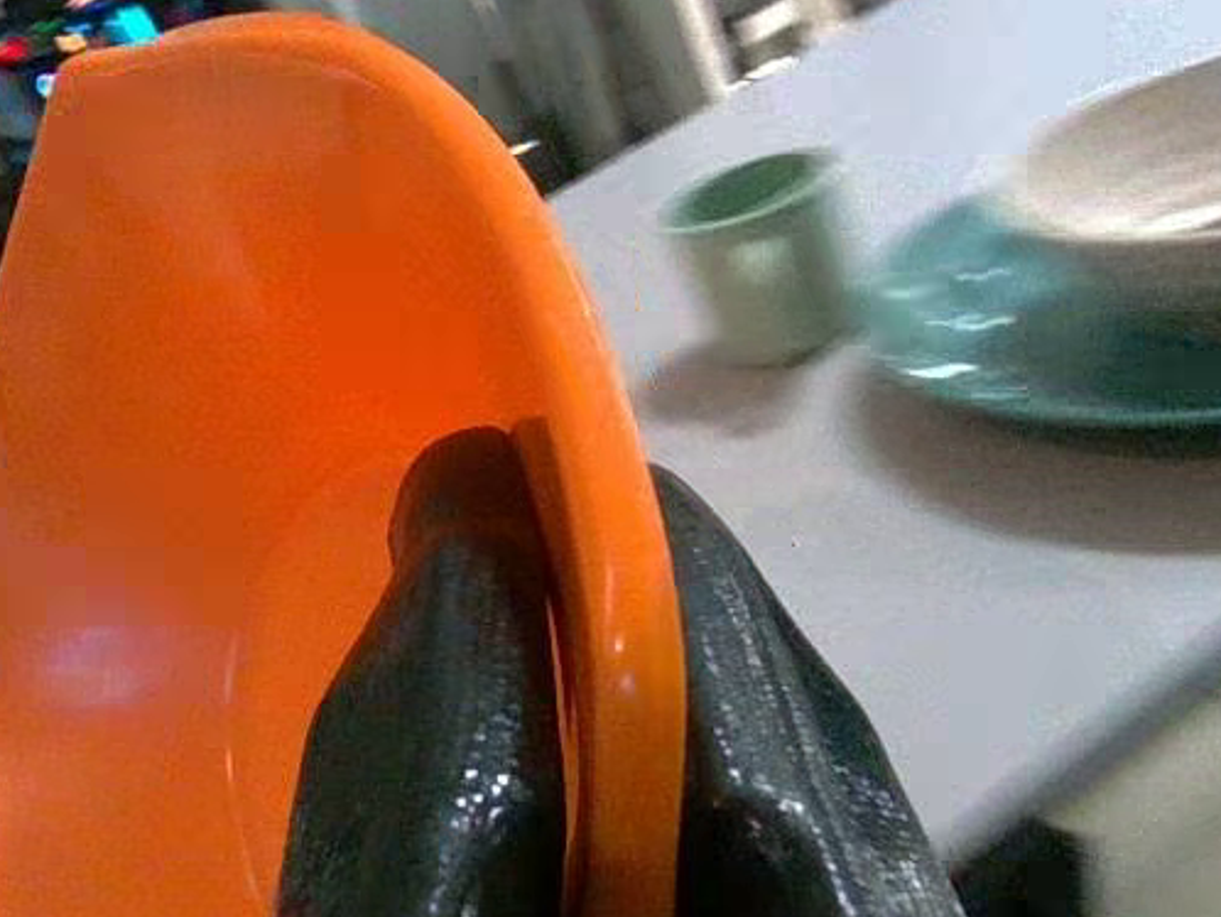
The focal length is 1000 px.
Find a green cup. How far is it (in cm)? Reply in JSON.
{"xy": [758, 246], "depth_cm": 43.2}
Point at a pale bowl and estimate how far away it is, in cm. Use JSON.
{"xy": [1153, 150], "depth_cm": 36.7}
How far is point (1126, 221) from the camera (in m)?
0.36
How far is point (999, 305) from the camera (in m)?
0.38
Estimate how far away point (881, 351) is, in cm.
37.6
